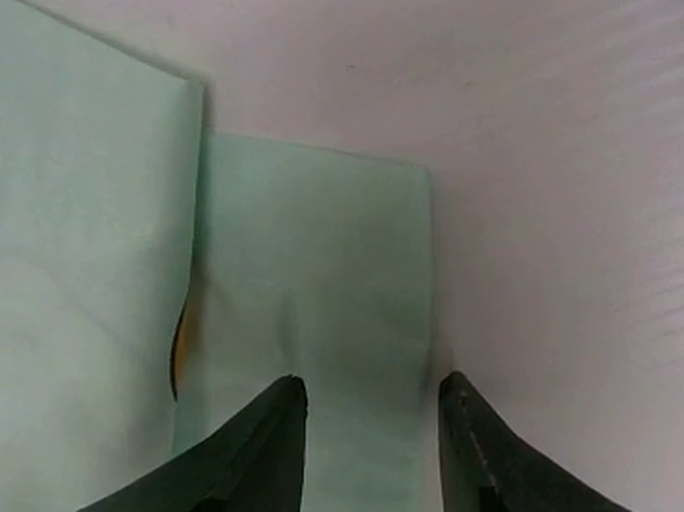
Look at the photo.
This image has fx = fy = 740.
Q: For my depth test, please say which of the spot at (x=383, y=226) and the spot at (x=138, y=406) is the farther object.
A: Looks like the spot at (x=138, y=406).
Q: Find the real distance, not the image one, between the spot at (x=19, y=382) and the spot at (x=286, y=393).
A: Roughly 3.1 inches in a straight line.
Q: Would you say the spot at (x=334, y=82) sits under 10 inches away from the camera? (yes/no)
A: yes
